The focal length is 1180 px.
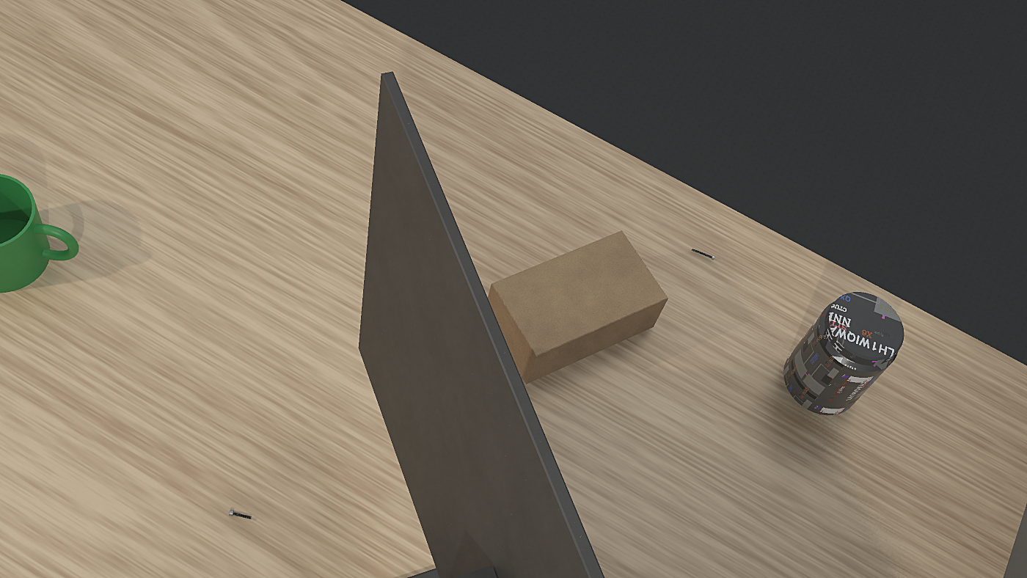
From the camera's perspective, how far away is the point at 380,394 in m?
1.026

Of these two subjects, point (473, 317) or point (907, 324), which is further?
point (907, 324)

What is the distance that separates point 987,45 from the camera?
107.50 inches

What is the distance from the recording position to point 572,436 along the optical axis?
115.3cm

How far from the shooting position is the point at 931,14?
275.6cm

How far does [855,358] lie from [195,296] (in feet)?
2.114

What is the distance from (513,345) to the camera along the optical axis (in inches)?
45.86

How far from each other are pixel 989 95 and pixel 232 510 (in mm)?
2163

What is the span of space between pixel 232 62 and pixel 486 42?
4.037ft

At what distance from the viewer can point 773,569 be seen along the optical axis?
1.114 metres

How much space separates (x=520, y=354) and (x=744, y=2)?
176.3 centimetres

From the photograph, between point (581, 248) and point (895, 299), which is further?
point (895, 299)

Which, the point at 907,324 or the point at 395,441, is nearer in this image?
the point at 395,441

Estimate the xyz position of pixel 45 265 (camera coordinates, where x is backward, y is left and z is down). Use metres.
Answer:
(-1.159, 0.461, -0.023)

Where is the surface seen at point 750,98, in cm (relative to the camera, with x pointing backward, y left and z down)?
(-253.2, -50.9, -41.0)

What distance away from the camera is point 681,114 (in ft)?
8.135

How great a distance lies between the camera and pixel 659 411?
1.182 meters
